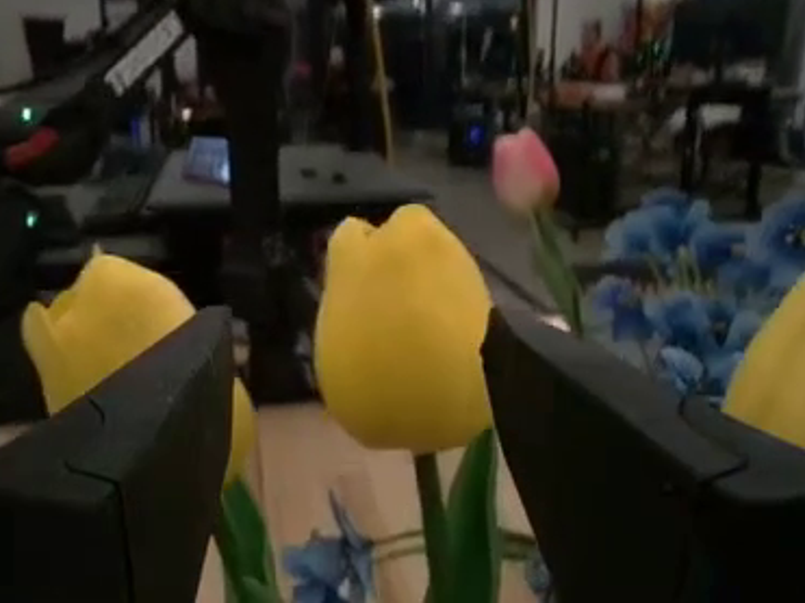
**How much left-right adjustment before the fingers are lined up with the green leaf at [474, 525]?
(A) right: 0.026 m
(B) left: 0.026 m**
A

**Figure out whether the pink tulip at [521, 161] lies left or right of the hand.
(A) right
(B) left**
A

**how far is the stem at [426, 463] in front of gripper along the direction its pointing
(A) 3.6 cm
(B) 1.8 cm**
B

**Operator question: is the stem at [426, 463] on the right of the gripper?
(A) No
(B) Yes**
B

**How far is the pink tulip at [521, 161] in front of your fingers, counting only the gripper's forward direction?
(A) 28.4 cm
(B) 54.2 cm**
A

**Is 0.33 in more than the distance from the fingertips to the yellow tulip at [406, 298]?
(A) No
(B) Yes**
A

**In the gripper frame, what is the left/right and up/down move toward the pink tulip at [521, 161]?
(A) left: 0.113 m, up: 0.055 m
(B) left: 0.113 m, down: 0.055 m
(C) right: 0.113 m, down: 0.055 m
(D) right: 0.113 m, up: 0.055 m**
C

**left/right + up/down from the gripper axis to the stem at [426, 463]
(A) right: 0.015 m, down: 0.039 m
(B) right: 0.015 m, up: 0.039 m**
A

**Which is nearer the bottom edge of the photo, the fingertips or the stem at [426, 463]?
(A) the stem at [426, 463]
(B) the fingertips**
A

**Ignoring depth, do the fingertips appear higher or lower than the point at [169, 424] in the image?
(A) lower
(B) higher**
B

